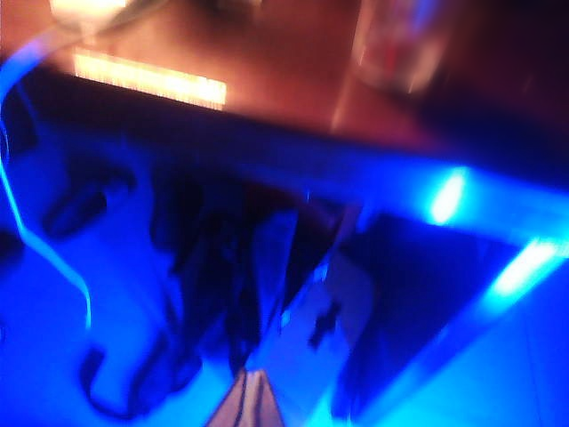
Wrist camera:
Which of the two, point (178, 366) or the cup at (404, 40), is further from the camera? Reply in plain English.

Point (178, 366) is farther.

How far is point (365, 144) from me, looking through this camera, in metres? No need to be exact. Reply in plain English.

0.29 m.

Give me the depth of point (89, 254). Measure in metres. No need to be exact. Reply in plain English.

The camera is 1.09 m from point (89, 254).

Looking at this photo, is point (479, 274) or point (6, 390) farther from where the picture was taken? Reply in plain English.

That would be point (6, 390).

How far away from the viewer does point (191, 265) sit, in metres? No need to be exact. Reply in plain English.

Around 1.10 m.

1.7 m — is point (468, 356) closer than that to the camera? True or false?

True.

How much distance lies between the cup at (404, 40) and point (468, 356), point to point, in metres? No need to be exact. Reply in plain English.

Straight line: 0.95 m.

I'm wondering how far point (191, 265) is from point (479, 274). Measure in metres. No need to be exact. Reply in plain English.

About 0.81 m apart.

